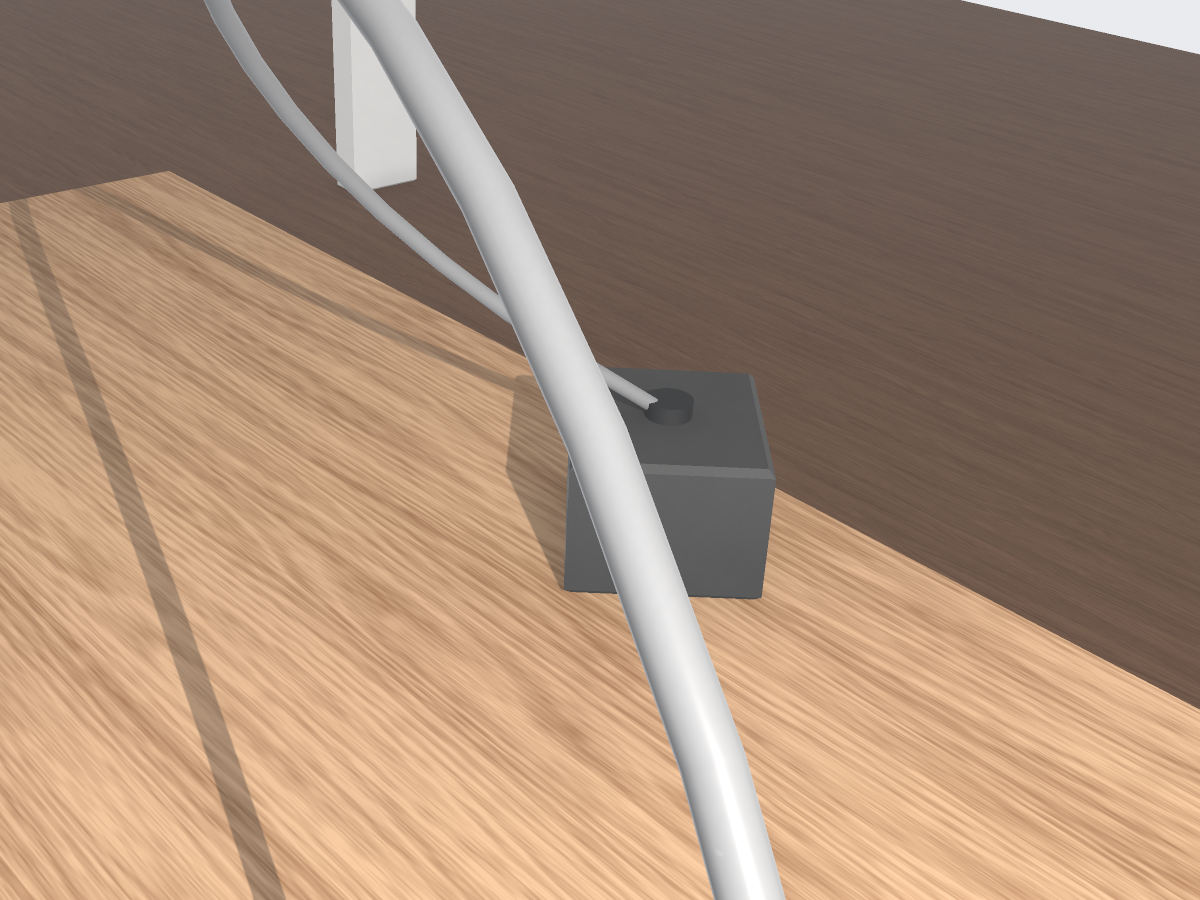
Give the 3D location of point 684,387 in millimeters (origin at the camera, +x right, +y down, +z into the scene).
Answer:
(25, -19, 447)

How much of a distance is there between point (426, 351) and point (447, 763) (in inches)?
9.24

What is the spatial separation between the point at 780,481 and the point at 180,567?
1.641 meters

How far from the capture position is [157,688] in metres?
0.375

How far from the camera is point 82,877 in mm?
318

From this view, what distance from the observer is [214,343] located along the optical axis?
55.7 cm

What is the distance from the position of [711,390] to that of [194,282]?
10.28 inches

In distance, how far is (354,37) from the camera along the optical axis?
282.5cm

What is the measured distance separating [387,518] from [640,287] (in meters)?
2.185

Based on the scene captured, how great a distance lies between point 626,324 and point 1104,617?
3.208 ft

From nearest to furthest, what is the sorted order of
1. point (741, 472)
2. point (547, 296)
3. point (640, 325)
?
point (547, 296) → point (741, 472) → point (640, 325)

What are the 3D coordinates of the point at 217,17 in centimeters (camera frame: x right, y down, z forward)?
(-7.0, -7.9, 27.3)

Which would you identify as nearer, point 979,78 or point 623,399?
point 623,399

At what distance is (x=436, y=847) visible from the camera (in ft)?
1.087

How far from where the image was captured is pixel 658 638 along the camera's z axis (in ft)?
0.319

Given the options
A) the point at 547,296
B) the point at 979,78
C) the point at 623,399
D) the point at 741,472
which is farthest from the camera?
the point at 979,78

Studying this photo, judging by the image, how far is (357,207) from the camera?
2.900 meters

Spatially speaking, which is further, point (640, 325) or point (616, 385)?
point (640, 325)

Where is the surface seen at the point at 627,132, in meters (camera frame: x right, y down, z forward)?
(0.064, -0.734, 3.444)

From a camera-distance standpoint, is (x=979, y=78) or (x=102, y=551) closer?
(x=102, y=551)

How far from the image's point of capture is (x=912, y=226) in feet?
9.747

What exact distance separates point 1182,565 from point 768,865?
1937 millimetres

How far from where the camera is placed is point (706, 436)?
41.9 cm
